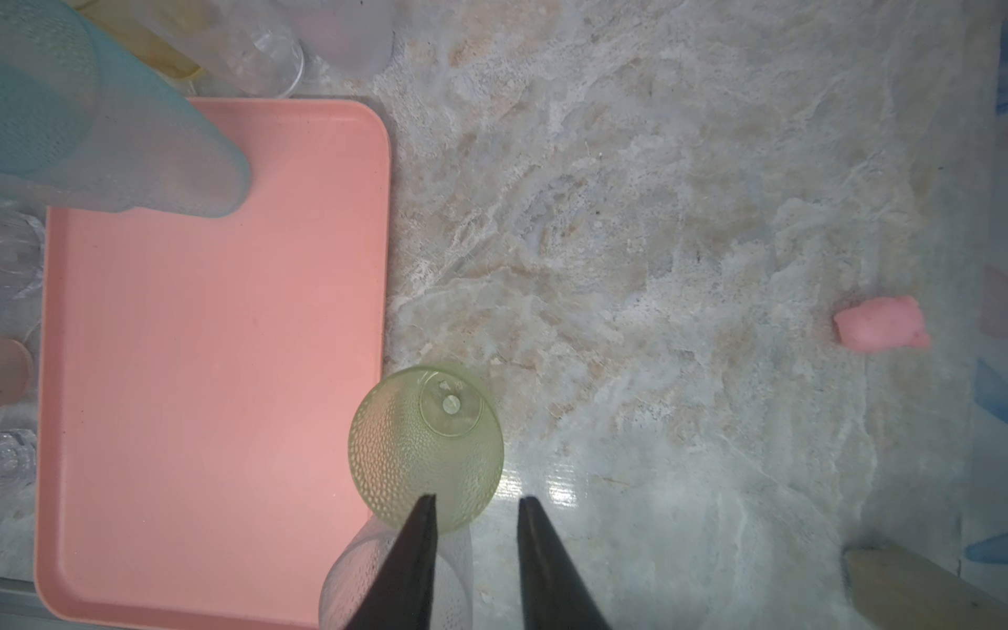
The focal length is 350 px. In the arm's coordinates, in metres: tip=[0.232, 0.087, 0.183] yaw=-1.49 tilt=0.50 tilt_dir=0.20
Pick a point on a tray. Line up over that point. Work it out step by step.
Tray: pixel (211, 324)
Spot straight below the gripper: (489, 393)
Error right in the image ≈ -0.217 m
Error up in the image ≈ 0.051 m
Image right, in the arm's axes = (cos(yaw), sin(yaw)) = (cos(-1.49), sin(-1.49)) = (0.081, -0.997)
Image up, in the arm's axes = (-sin(yaw), cos(yaw)) = (0.997, 0.081)
Move = error right × image right + error up × image up = -0.217 × (0.081, -0.997) + 0.051 × (0.997, 0.081) = (0.033, 0.220) m
Goal = tip + move = (0.232, 0.087) + (0.033, 0.220) = (0.265, 0.307) m
Length of the move = √(0.033² + 0.220²) = 0.222 m
Lined up before the move (within 0.02 m)? 0.222 ≥ 0.02, so no
